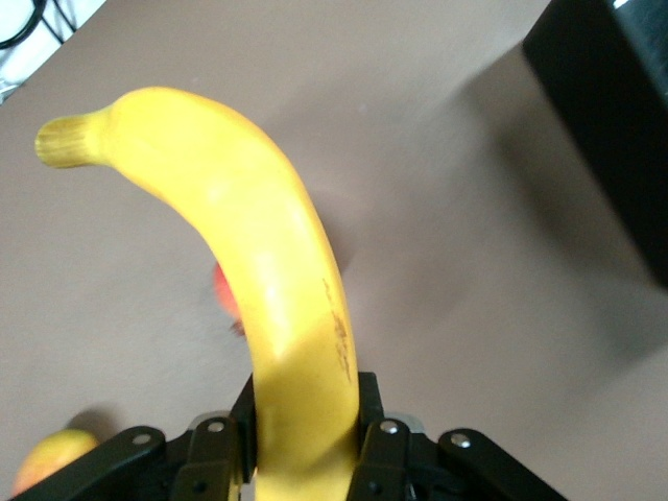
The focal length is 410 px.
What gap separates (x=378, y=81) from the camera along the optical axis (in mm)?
304

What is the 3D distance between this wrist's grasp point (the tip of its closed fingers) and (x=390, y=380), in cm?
16.8

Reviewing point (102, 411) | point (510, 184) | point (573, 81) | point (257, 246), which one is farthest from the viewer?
point (102, 411)

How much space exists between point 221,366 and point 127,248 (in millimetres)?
120

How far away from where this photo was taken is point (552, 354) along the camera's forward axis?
314 mm

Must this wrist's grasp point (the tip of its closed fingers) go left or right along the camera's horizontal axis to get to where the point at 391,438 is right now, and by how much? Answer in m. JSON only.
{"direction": "right", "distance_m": 0.025}

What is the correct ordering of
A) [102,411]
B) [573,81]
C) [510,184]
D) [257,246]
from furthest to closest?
[102,411] > [510,184] > [573,81] > [257,246]

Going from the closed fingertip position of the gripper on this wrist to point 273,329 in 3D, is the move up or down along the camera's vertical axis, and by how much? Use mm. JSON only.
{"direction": "up", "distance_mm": 41}

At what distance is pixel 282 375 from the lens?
0.12 metres

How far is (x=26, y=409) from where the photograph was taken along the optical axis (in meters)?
0.33

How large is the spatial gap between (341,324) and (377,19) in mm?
270

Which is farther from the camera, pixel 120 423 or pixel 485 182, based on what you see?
pixel 120 423

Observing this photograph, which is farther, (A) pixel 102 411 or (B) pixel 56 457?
(A) pixel 102 411

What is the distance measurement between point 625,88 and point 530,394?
8.81 inches

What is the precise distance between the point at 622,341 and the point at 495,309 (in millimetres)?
103

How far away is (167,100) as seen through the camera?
113 mm

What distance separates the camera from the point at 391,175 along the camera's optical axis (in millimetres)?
308

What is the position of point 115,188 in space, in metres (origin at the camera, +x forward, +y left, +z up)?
(0.316, 0.175, 0.052)

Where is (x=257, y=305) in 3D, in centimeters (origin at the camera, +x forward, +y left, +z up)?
(11.3, 2.2, -1.4)

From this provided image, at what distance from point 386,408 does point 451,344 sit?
72 mm

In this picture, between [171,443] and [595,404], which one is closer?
[171,443]

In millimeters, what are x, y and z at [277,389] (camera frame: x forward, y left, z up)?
(116, 17, -39)

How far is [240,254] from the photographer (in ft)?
0.37

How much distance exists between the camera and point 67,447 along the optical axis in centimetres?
29.4

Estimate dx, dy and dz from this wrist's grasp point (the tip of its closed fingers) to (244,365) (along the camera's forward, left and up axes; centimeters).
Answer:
(15.7, 6.3, -2.6)

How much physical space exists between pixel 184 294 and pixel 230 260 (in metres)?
0.23

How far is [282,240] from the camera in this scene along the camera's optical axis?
0.11 meters
